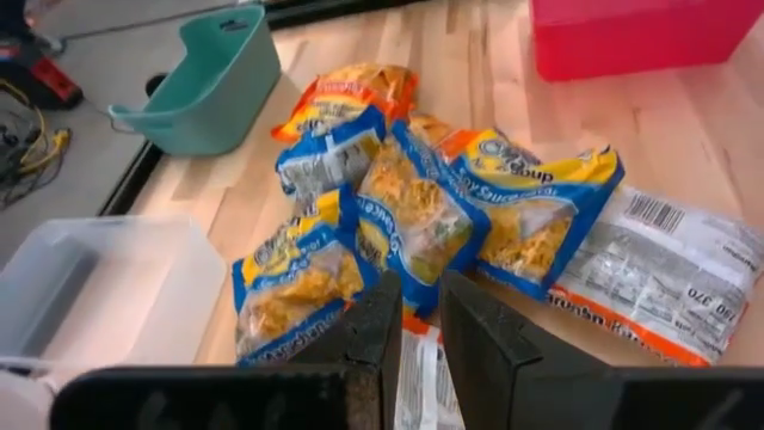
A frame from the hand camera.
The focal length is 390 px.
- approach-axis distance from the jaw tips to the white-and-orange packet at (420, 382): 8.3 cm
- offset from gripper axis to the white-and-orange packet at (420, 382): 1.0 cm to the right, 11.2 cm down
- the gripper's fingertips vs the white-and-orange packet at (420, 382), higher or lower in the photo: higher
